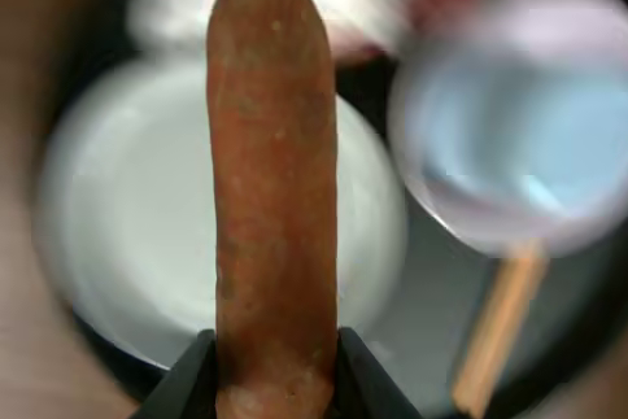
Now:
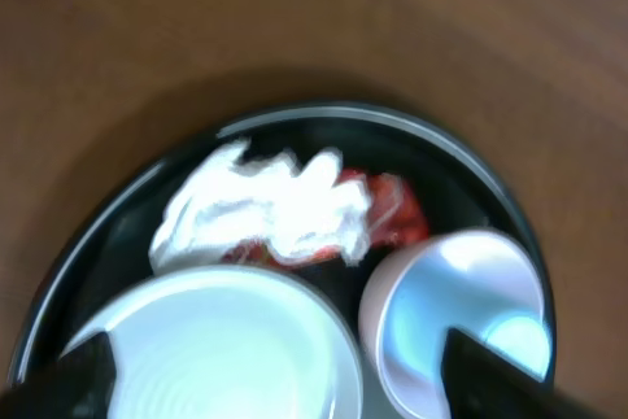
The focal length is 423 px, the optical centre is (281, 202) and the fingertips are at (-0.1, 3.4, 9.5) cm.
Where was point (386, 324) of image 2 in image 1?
[422, 139]
